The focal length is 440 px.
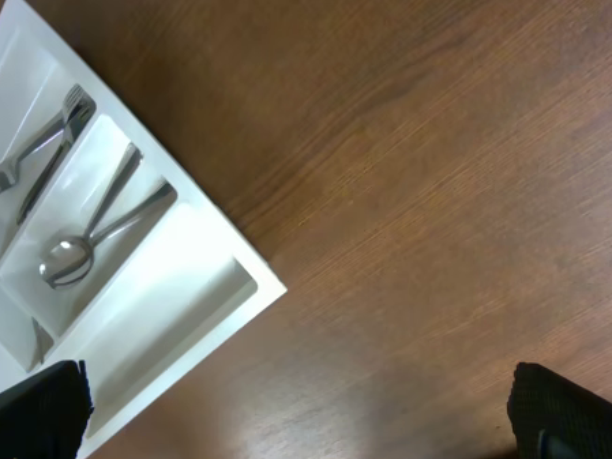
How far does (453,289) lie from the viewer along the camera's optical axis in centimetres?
37.4

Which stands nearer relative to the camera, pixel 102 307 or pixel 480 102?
pixel 480 102

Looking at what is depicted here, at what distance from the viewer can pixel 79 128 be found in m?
0.416

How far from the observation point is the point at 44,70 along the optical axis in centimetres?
41.1

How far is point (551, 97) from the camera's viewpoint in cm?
31.1

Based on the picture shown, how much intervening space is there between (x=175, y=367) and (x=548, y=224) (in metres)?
0.346

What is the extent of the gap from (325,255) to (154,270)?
178 mm

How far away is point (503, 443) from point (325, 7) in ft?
1.329

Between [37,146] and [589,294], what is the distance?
52.5 centimetres

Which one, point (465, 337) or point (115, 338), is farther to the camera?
point (115, 338)

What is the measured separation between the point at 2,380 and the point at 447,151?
585 mm

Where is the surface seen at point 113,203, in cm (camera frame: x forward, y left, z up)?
(44.2, 19.5, 2.6)

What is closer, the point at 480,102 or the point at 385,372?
the point at 480,102

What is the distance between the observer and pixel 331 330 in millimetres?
420

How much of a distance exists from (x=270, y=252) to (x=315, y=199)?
69mm

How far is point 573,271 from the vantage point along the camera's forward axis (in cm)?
34.3

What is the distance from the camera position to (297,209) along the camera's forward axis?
15.44 inches

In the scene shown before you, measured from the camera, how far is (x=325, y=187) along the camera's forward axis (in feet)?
1.243

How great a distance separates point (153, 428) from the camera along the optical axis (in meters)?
0.534

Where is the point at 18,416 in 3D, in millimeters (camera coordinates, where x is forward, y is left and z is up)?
(71, 47, -31)

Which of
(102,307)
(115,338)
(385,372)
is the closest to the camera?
(385,372)

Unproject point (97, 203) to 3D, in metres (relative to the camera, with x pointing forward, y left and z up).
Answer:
(0.447, 0.214, 0.027)

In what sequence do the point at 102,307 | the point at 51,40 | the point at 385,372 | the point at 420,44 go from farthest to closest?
1. the point at 102,307
2. the point at 385,372
3. the point at 51,40
4. the point at 420,44
